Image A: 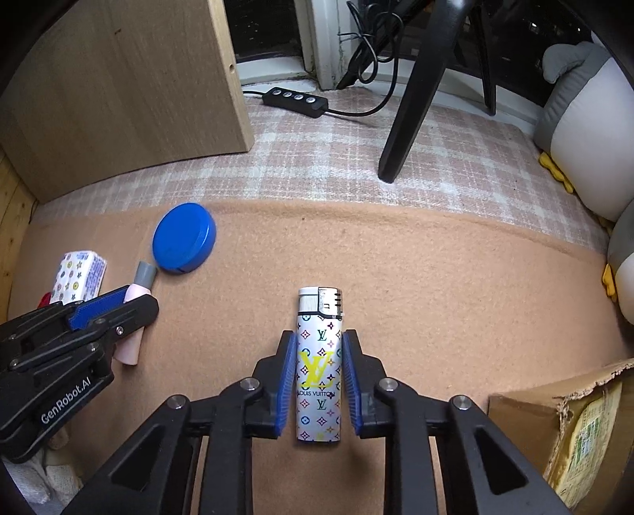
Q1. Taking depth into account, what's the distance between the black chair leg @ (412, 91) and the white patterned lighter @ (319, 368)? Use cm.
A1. 17.1

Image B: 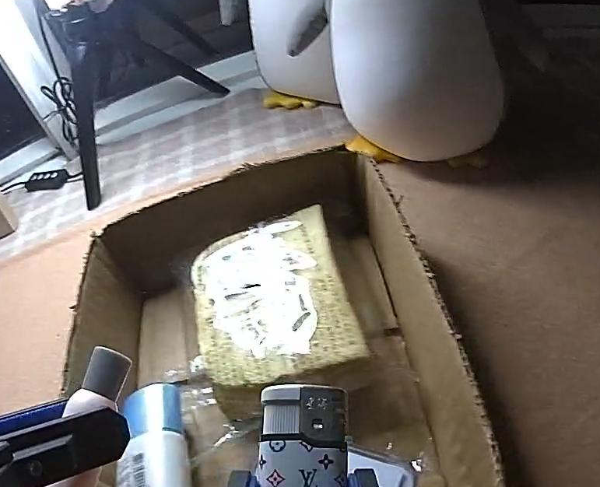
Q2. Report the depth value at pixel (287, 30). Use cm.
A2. 38.5

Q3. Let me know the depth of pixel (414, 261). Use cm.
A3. 21.0

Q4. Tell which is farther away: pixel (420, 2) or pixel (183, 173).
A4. pixel (183, 173)

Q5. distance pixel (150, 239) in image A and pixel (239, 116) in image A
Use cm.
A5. 11.9

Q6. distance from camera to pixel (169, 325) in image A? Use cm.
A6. 13.9

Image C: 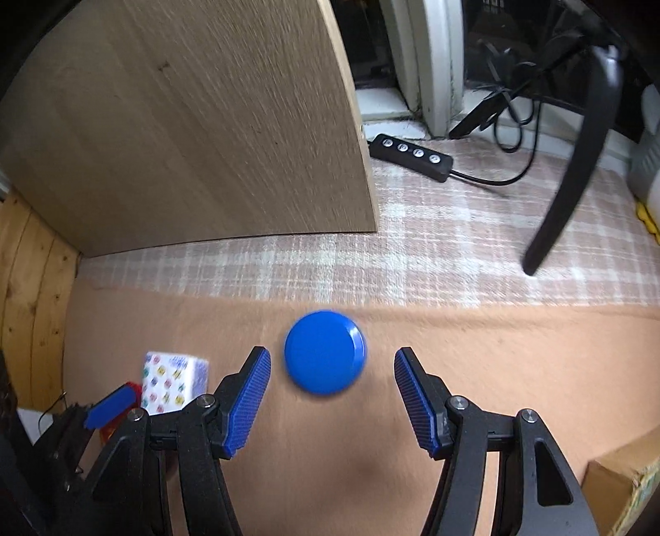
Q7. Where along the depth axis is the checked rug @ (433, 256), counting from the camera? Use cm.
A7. 15.9

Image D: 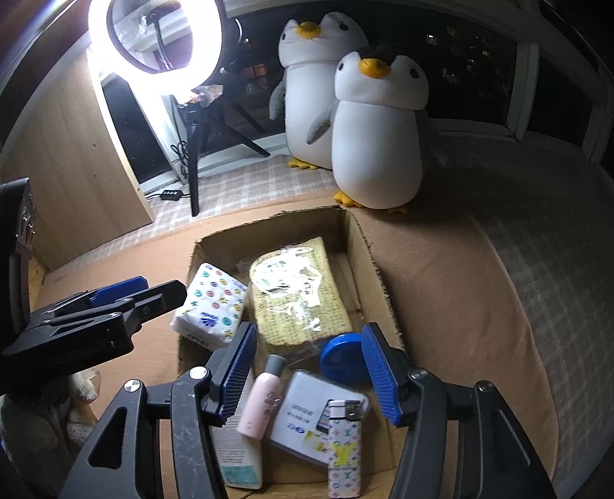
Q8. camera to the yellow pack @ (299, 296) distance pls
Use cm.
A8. 21.1

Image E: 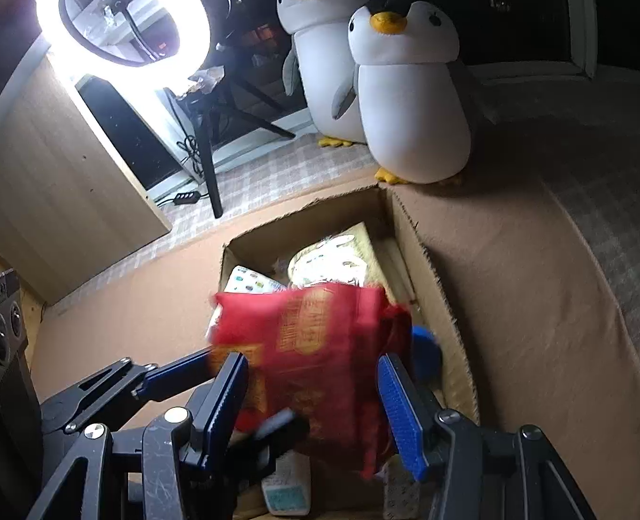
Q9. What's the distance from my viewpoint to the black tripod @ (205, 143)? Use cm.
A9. 38.1

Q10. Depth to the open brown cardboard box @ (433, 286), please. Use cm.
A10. 19.3

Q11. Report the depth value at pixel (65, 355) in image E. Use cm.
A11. 42.1

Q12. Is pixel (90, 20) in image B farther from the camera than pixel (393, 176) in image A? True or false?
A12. true

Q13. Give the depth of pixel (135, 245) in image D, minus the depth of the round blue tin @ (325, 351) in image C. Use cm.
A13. 22.0

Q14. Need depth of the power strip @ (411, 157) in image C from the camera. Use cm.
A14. 17.7

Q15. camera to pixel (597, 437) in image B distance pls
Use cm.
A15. 18.4

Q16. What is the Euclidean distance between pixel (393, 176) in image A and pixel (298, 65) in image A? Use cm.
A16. 19.0

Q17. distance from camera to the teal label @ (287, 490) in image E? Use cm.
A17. 16.2

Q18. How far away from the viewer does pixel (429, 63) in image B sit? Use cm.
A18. 27.3

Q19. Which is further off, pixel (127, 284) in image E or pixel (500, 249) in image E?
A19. pixel (127, 284) in image E

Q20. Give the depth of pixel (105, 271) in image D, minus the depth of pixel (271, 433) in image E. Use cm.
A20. 25.9

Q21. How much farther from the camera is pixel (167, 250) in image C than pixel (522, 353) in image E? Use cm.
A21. 5.4

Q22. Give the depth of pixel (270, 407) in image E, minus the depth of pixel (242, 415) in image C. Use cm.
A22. 4.3

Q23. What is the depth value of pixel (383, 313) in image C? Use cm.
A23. 15.5

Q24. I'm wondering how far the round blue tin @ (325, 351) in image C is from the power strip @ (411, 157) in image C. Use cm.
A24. 15.9

